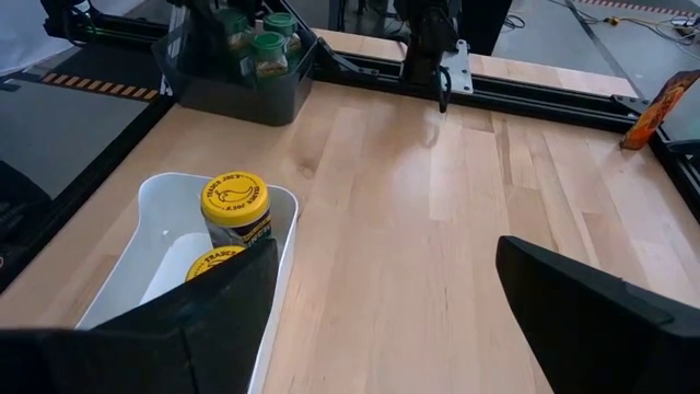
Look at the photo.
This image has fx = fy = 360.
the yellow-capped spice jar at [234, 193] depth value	261 mm
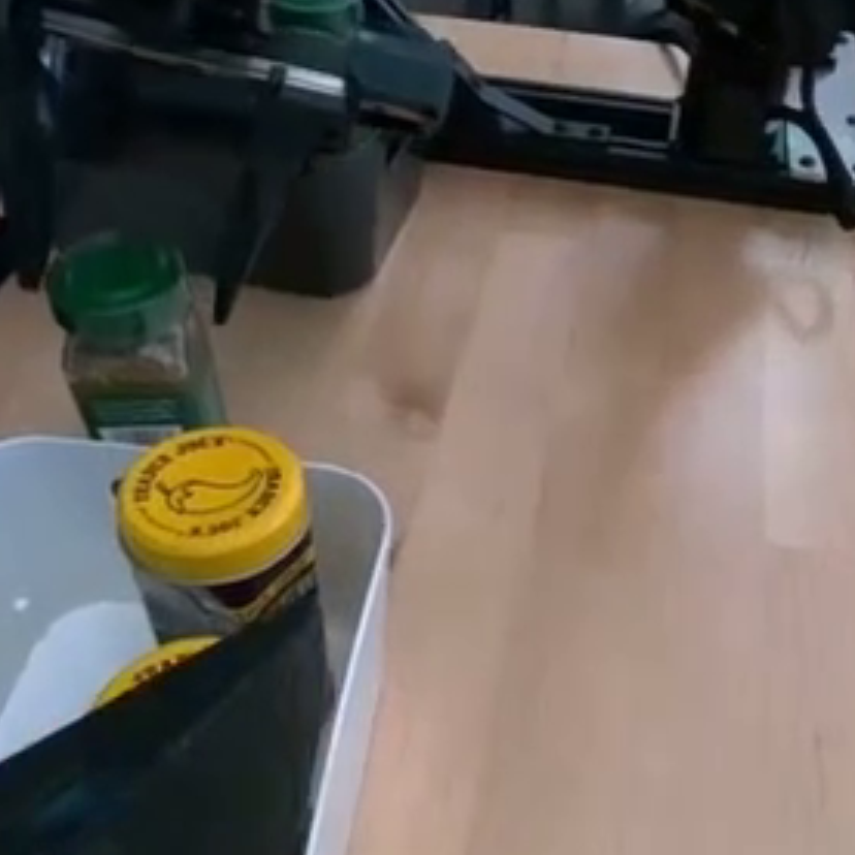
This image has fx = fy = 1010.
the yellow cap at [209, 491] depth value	262 mm
